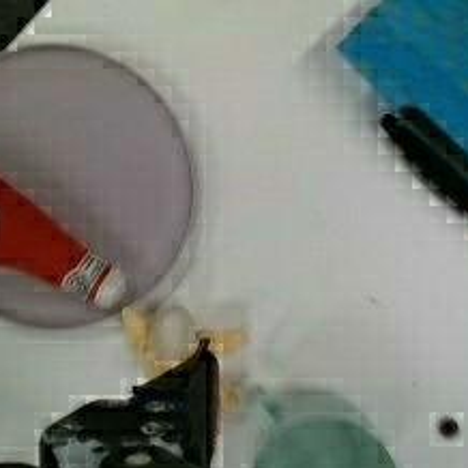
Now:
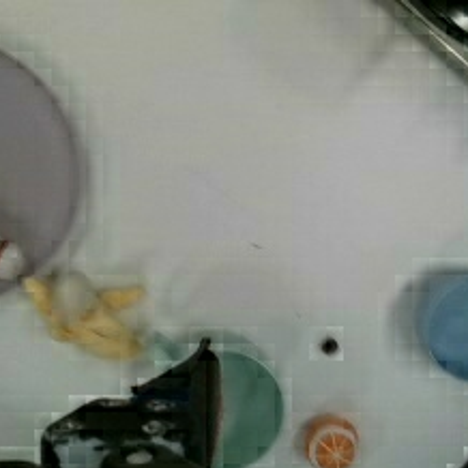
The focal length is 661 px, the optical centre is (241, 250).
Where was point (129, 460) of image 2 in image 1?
on the gripper
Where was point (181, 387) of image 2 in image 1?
on the gripper
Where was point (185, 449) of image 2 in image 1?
on the gripper
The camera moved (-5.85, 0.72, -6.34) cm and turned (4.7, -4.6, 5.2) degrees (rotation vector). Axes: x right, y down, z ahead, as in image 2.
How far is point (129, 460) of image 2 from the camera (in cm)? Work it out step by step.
Same point in image 1: it moves with the camera, so can't triangulate
Estimated depth ≈ 10.1 cm
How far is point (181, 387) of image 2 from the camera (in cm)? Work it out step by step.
Same point in image 1: it moves with the camera, so can't triangulate
Estimated depth ≈ 13.2 cm
